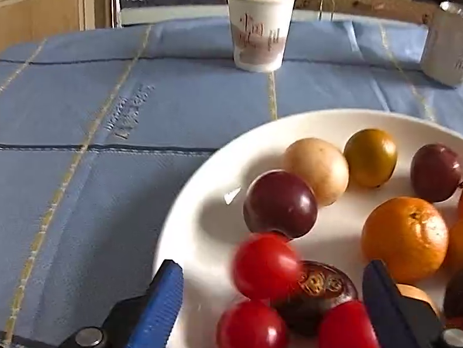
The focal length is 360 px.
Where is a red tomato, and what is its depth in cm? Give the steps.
Pixel: (267, 266)
Endpoints: (235, 253), (297, 282)
Apparent size = √((297 − 235)² + (282 − 253)²) = 68 px
True size ≈ 3.0 cm
Depth = focal length × true size ÷ apparent size = 360 × 3.0 ÷ 68 = 15.9 cm
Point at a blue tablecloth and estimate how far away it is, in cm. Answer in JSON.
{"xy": [44, 173], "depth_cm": 24.0}
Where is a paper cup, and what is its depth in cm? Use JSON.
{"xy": [260, 33], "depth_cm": 33.6}
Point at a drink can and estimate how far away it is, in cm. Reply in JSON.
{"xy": [451, 44], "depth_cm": 34.9}
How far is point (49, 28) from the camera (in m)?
0.936
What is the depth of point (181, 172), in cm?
25.1
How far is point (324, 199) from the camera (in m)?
0.215
